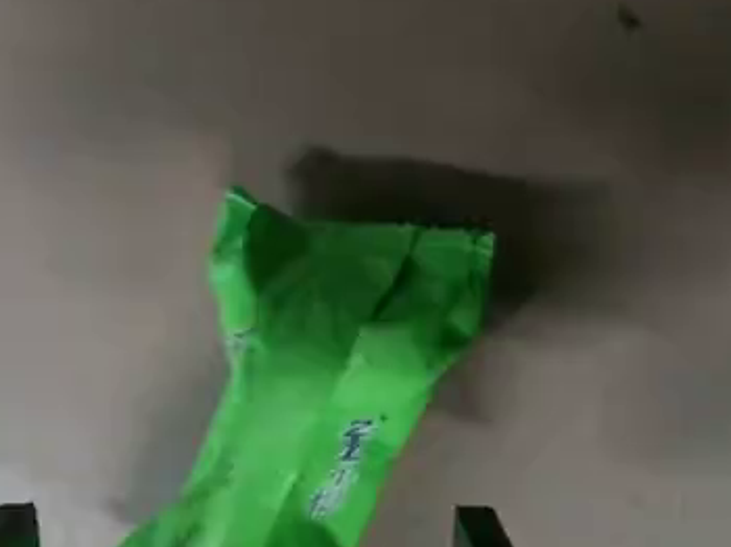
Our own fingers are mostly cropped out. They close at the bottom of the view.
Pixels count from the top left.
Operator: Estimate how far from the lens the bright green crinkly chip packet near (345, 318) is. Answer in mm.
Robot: About 150 mm.
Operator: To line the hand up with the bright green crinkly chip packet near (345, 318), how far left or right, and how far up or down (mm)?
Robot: Right: 18 mm, up: 40 mm.
